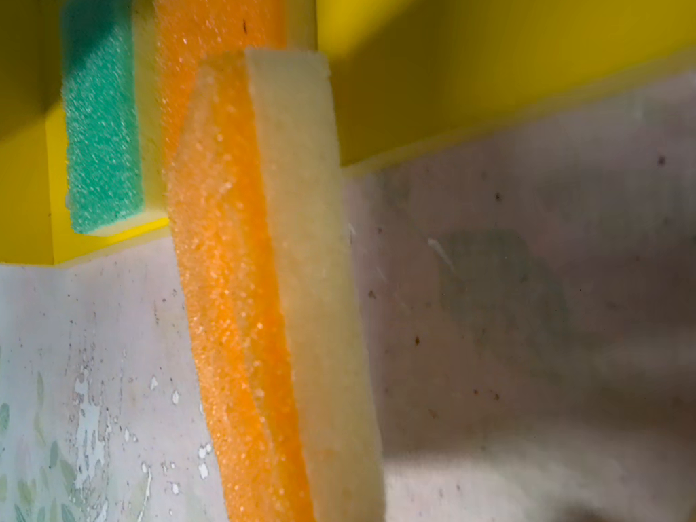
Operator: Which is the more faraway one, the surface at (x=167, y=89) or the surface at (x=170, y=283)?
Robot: the surface at (x=170, y=283)
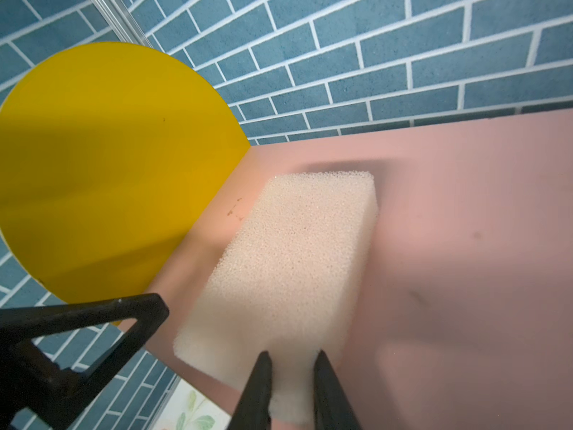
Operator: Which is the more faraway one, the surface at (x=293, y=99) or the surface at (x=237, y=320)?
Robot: the surface at (x=293, y=99)
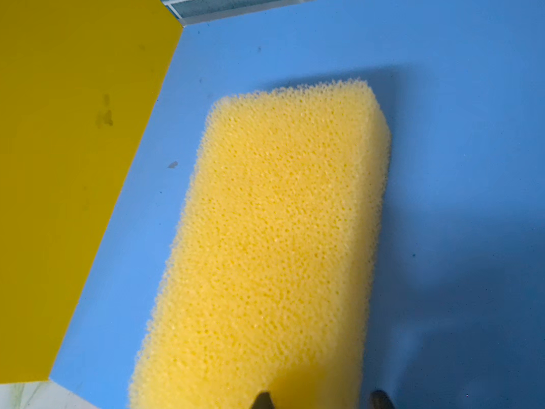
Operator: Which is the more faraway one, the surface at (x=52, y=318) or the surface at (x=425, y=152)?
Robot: the surface at (x=52, y=318)
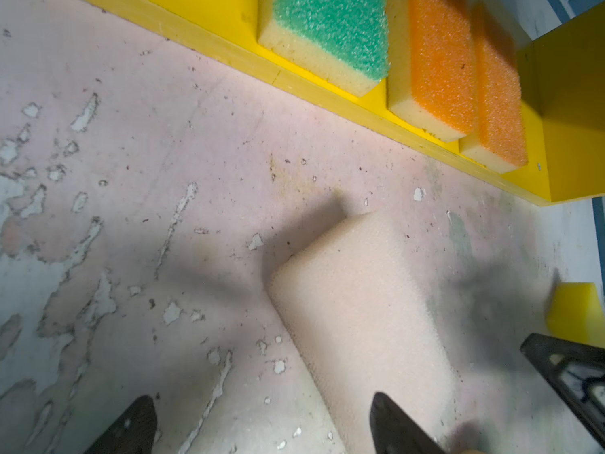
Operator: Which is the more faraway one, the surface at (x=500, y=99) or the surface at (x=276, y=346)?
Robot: the surface at (x=500, y=99)
